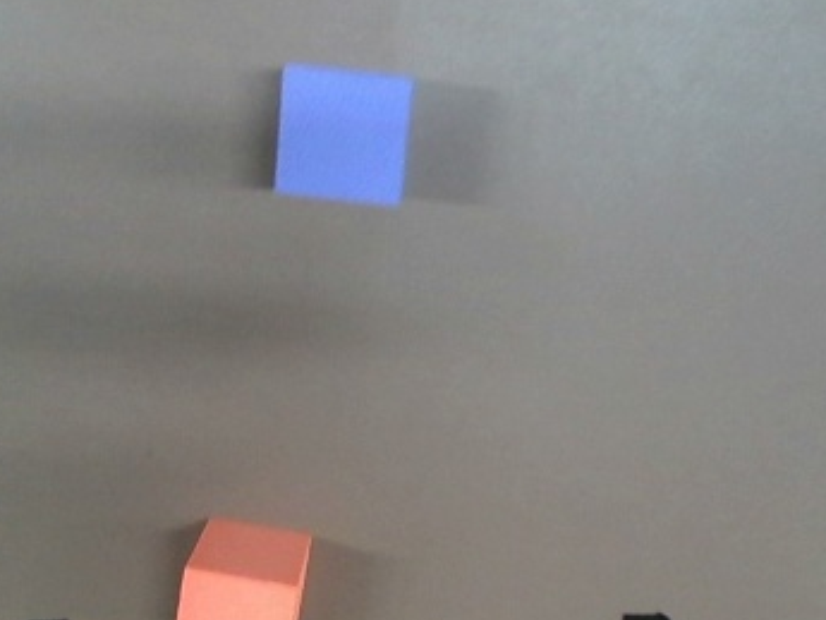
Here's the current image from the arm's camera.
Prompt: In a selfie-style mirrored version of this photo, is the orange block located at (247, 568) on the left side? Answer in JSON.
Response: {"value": "no"}

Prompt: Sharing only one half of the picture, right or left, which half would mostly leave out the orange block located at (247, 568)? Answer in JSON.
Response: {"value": "right"}

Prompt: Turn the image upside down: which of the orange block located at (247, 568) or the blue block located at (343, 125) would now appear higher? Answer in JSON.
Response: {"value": "the orange block"}

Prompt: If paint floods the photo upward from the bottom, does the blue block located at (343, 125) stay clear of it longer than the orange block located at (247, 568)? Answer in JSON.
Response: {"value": "yes"}

